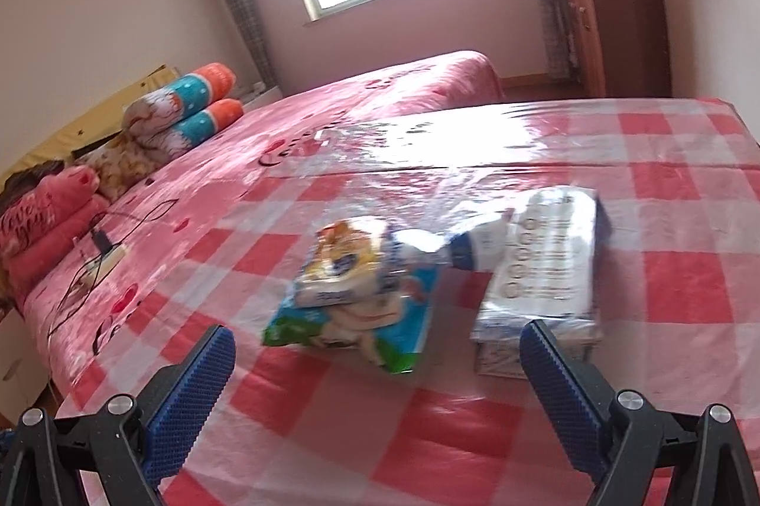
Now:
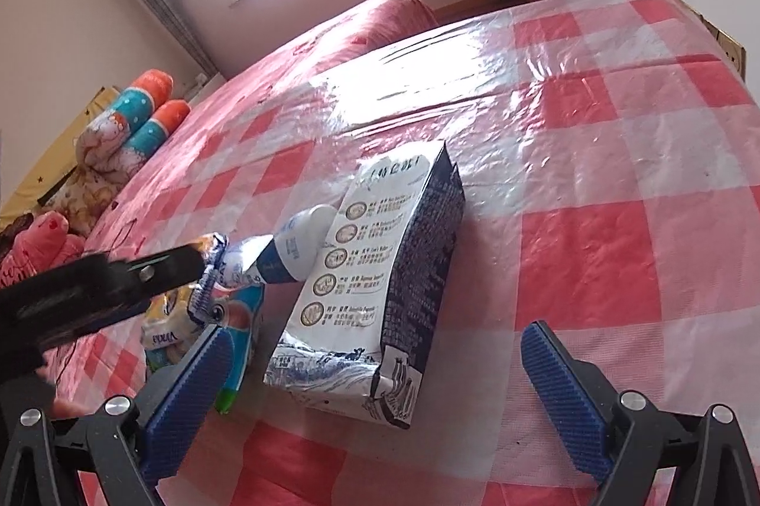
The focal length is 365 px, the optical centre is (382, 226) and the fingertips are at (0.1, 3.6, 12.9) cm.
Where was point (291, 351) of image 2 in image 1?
[501, 314]
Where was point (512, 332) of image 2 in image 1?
[645, 322]
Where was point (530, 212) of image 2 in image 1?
[648, 251]
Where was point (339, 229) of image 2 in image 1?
[519, 235]
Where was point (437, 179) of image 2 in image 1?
[597, 213]
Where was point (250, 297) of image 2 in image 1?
[425, 276]
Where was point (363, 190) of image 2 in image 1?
[532, 211]
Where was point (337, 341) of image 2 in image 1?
[544, 308]
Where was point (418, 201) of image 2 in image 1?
[592, 224]
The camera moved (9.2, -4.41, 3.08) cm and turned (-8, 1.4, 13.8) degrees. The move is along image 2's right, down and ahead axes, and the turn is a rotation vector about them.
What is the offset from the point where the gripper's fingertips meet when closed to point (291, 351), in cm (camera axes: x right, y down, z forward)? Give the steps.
Match in image 1: (501, 314)
Lens distortion: too large to triangulate
Estimated depth ≈ 13.3 cm
Right of the camera ≈ -3.5 cm
Down from the camera ≈ 4.8 cm
Offset = (right, down, depth) - fingertips = (-3.5, 4.8, 13.3) - (0.1, 3.6, 12.9) = (-3.6, 1.2, 0.4) cm
Between the fingers? maybe
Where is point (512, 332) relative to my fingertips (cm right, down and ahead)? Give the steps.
Match in image 1: (645, 322)
Lens distortion: too large to triangulate
Estimated depth ≈ 12.6 cm
Right of the camera ≈ 4.9 cm
Down from the camera ≈ 3.9 cm
Offset = (right, down, depth) - fingertips = (4.9, 3.9, 12.6) - (0.1, 3.6, 12.9) = (4.8, 0.3, -0.3) cm
Between the fingers? maybe
